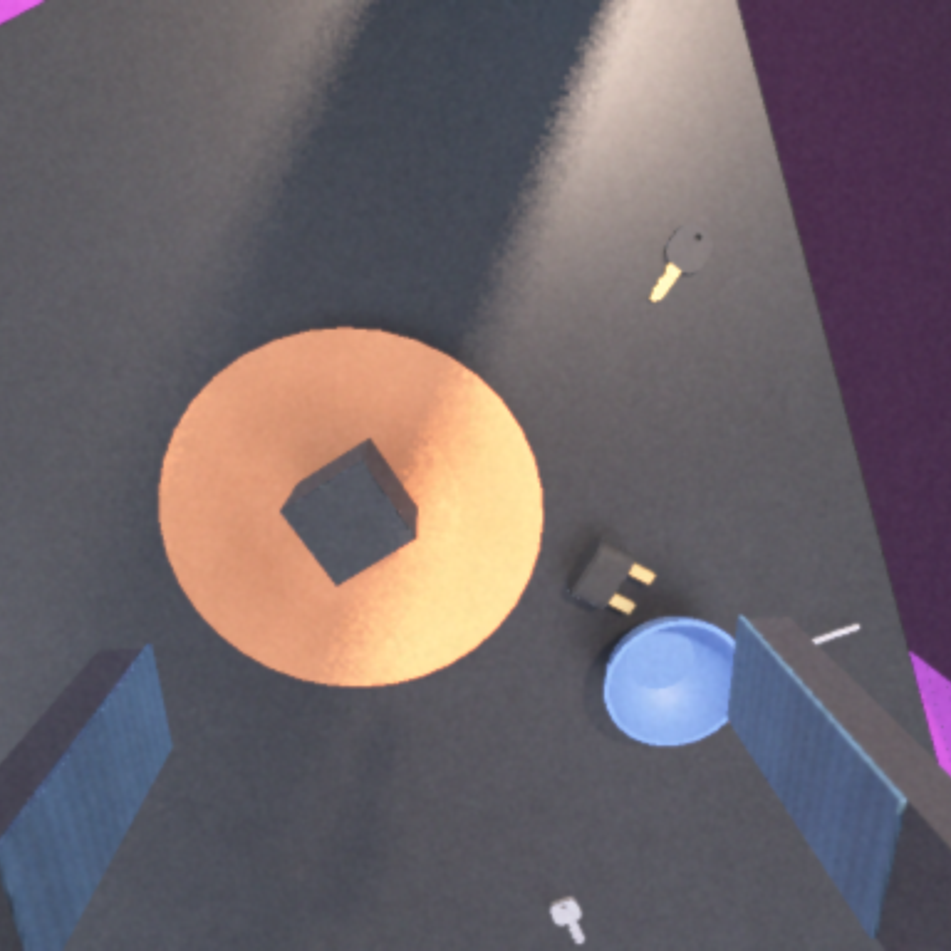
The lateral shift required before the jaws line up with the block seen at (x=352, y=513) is 4.3 cm left.
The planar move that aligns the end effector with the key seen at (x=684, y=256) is 13.1 cm right and 6.7 cm up.
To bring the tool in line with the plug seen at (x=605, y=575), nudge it right.
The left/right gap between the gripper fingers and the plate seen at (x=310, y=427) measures 7.0 cm left.
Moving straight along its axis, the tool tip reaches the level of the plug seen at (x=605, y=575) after 25.3 cm.
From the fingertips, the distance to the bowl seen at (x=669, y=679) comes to 36.0 cm.
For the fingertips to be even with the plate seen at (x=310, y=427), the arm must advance 26.9 cm.
